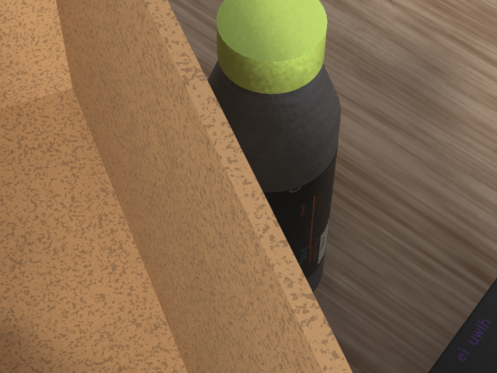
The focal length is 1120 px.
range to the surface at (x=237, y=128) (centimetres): 31.5
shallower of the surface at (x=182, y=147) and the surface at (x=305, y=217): surface at (x=182, y=147)
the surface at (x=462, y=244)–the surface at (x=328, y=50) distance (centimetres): 10.5
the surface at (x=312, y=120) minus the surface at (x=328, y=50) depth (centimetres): -14.6
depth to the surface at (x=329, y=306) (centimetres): 39.2
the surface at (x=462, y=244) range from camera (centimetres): 40.8
